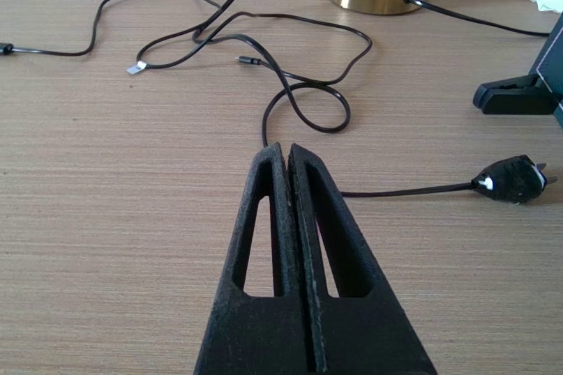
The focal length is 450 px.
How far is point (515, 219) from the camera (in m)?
0.304
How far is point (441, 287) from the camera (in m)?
0.269
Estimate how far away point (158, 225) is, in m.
0.299
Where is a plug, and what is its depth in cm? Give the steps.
Position in the image: (511, 182)
Opposite edges: (477, 191), (542, 172)
Size in the image = √((542 - 477)² + (191 - 172)²) = 68 px
True size ≈ 4.5 cm
Depth = focal length · true size / size in the image = 450 · 4.5 / 68 = 29.8 cm
